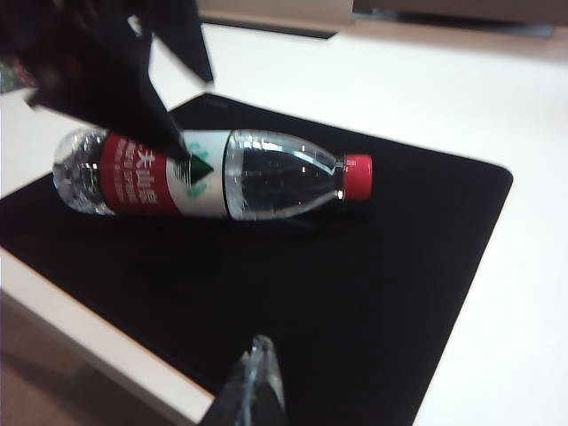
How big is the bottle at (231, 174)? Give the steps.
True size ~ 22.0 cm
Endpoints: (53, 173), (371, 175)
Apparent size = sqrt((371 - 53)**2 + (175 - 173)**2) = 318 px
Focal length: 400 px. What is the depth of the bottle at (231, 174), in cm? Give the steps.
Distance from the camera = focal length * true size / apparent size = 400 * 22.0 / 318 = 27.7 cm
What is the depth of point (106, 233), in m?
0.300
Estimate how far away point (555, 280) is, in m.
0.252
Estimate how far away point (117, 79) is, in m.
0.199
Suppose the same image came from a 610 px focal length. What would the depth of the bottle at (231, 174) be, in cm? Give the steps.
Distance from the camera = focal length * true size / apparent size = 610 * 22.0 / 318 = 42.2 cm
